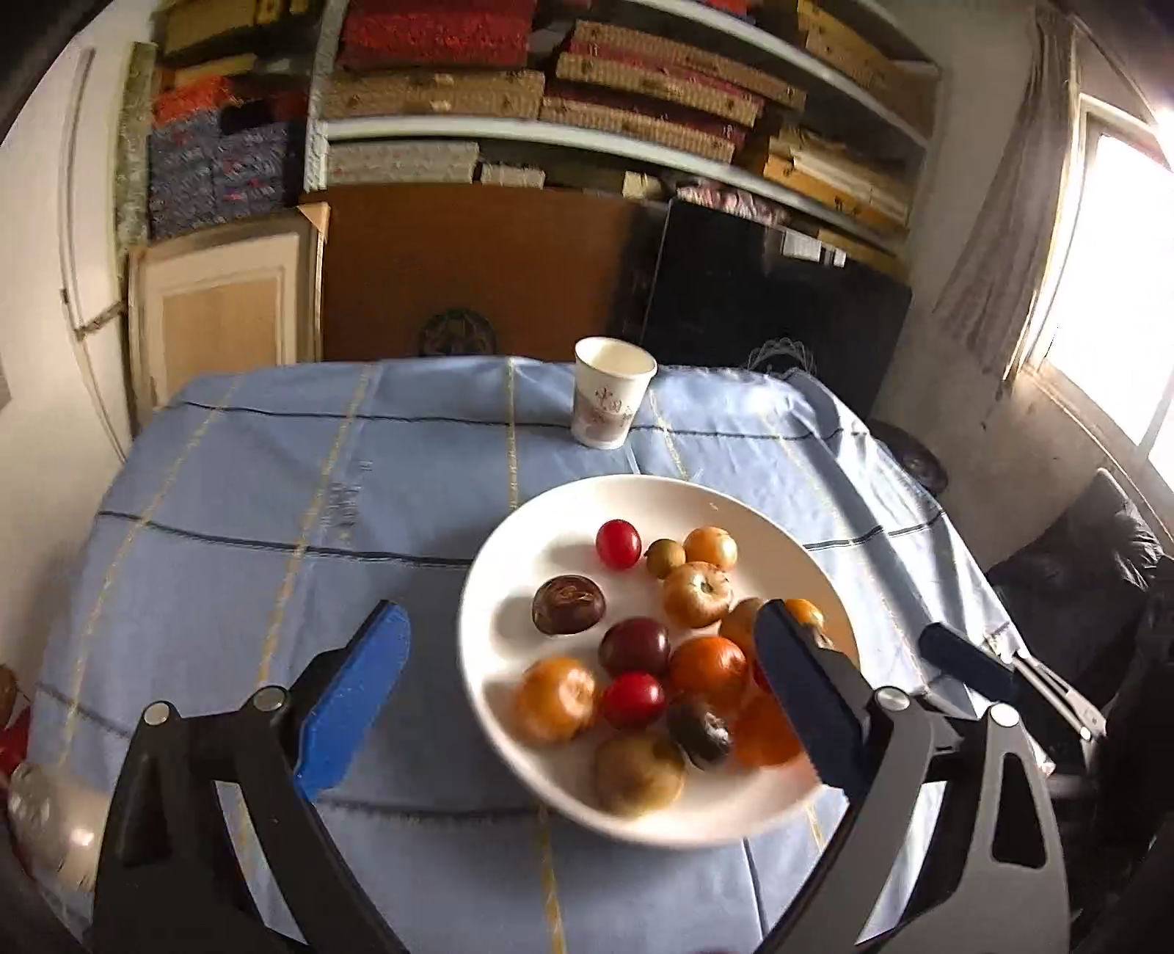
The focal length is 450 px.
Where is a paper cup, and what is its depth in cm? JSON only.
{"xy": [613, 372], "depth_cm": 38.2}
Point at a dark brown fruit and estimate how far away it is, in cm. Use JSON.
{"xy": [569, 604], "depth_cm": 24.8}
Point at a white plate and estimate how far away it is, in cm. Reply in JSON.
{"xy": [544, 541], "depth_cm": 28.8}
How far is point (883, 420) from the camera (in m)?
1.427
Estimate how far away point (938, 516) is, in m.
0.408
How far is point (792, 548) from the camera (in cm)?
31.1
